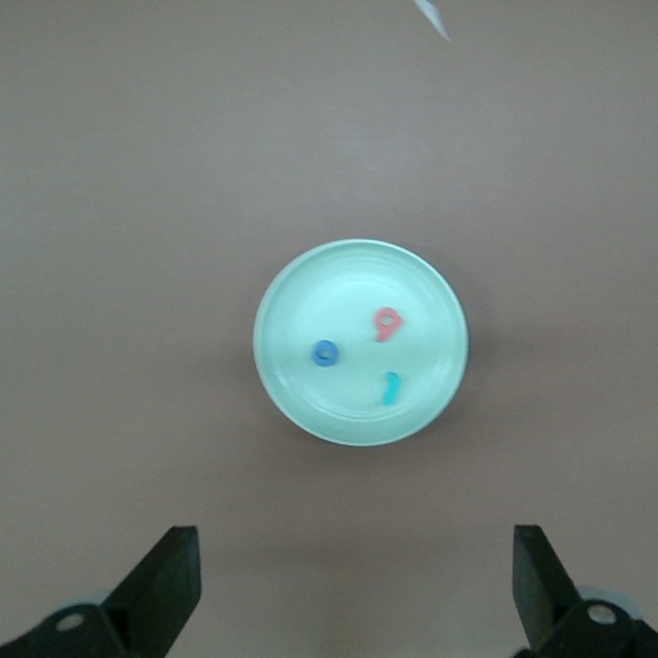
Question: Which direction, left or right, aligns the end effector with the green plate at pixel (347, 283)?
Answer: Left

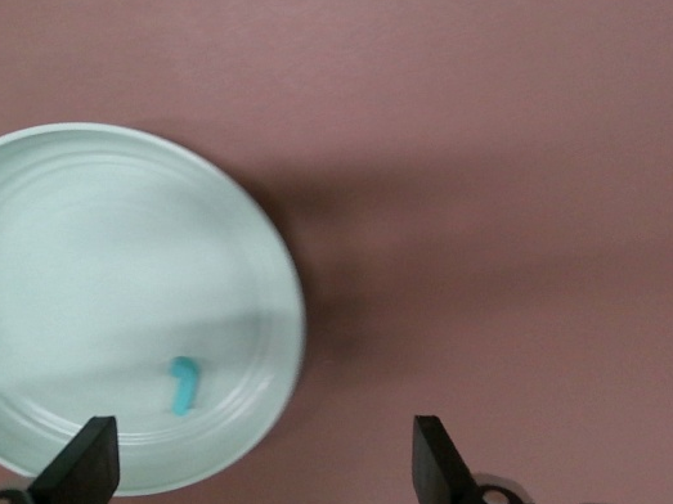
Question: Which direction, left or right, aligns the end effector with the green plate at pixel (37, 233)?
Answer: Left

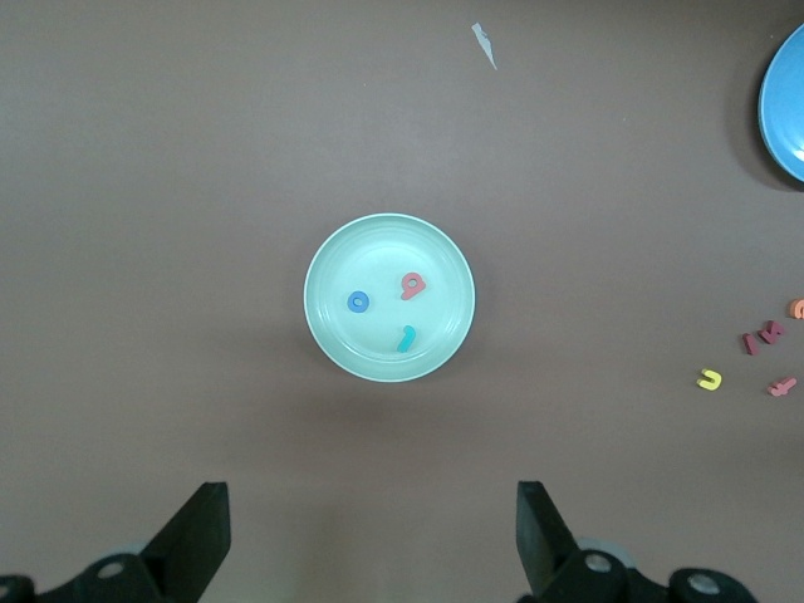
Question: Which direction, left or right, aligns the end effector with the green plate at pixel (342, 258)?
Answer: Left

